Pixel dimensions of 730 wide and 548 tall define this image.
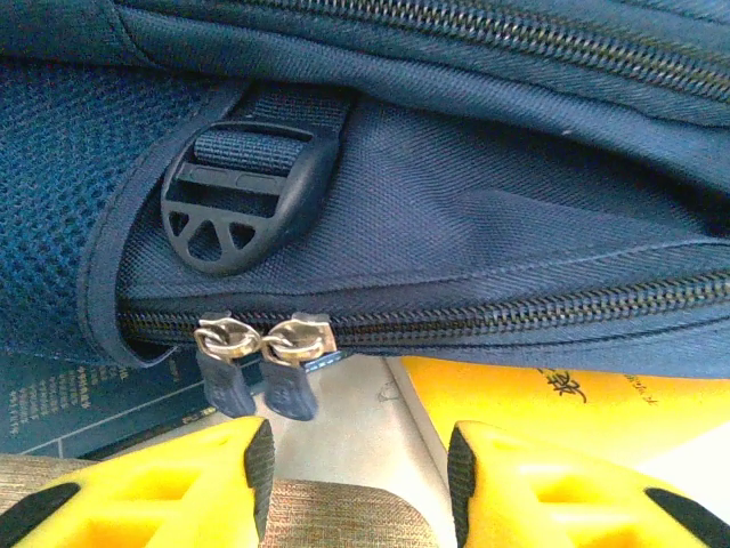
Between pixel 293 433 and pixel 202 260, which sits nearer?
pixel 202 260

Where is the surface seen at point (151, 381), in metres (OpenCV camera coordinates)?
(-0.073, 0.037, 0.158)

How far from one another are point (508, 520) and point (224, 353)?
6.2 centimetres

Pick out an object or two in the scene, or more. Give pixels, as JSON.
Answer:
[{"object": "zipper pulls", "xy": [288, 388]}]

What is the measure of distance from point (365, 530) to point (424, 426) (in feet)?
0.144

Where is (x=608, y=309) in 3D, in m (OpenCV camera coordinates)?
(0.052, 0.007, 0.093)

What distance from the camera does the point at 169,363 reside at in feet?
0.531

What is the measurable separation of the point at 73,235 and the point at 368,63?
73mm

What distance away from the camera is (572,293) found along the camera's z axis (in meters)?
0.093

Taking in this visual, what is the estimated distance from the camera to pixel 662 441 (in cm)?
14.3

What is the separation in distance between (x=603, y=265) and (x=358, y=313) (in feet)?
0.170

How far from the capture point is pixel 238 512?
0.072m

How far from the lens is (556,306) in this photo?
0.094 meters

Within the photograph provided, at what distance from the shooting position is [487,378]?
15.5 cm

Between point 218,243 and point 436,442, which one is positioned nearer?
point 218,243

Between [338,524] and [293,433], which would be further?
[293,433]

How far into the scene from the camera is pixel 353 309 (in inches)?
3.76

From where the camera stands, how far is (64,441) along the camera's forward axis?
0.146 m
